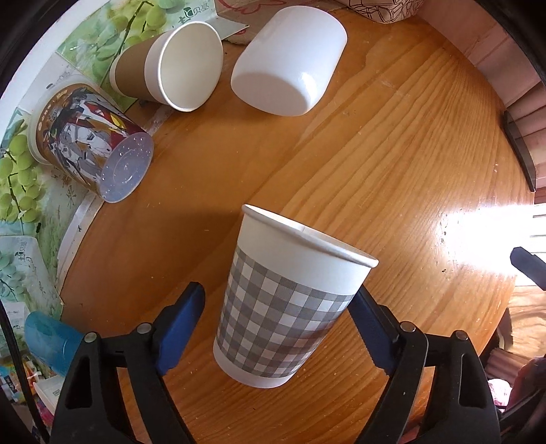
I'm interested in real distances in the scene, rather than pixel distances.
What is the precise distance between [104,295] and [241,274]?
0.15m

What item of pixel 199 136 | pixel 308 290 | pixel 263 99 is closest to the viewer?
pixel 308 290

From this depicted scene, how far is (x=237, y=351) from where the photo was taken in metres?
0.09

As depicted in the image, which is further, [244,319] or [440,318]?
[440,318]

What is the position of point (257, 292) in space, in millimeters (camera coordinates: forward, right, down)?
(78, -6, 25)

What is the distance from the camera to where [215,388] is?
0.437ft

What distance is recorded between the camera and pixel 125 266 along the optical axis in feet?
0.45

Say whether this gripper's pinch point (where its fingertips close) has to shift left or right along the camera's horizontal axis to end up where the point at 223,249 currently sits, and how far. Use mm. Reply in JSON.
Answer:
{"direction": "left", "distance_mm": 33}

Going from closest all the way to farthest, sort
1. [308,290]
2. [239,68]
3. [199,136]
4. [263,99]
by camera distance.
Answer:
[308,290]
[239,68]
[263,99]
[199,136]

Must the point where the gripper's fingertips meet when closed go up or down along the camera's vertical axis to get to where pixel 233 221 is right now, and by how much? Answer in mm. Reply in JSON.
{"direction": "up", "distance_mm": 39}

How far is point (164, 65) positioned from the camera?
0.09 metres

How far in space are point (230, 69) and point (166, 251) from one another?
0.526ft

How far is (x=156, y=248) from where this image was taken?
13.7 centimetres

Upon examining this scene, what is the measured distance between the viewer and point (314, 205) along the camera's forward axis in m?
0.14

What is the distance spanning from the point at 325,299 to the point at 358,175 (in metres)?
0.10

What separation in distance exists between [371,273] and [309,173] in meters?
0.08

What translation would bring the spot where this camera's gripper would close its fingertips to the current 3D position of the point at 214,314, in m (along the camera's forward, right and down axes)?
(0.006, -0.042, 0.026)

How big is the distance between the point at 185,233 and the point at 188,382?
0.425 feet

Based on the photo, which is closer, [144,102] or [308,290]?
[308,290]

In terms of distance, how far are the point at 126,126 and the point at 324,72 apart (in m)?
0.13

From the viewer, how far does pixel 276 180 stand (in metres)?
0.14

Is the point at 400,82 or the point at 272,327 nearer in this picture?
the point at 272,327

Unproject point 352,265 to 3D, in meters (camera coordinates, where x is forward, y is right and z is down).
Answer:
(0.075, 0.030, 0.014)

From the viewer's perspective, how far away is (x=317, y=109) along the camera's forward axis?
0.465 ft

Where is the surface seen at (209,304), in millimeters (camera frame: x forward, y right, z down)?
(136, -45, 53)

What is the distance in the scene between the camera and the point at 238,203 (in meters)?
0.14

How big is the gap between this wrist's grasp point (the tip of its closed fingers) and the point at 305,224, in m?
0.04
